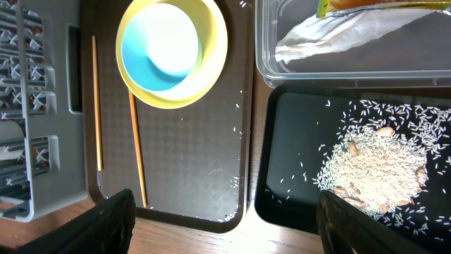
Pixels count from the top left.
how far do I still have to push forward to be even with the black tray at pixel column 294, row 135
Around 21.8 cm
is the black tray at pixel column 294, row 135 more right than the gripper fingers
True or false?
True
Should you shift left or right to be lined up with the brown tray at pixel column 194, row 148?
Left
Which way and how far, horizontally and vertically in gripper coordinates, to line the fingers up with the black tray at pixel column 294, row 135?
Right 10.0 cm, then down 7.5 cm
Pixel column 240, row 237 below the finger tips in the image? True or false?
True
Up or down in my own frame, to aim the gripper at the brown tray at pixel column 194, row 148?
Down
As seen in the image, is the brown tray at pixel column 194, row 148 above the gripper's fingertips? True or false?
True
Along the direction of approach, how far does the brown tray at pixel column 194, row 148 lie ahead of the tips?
Around 24.8 cm
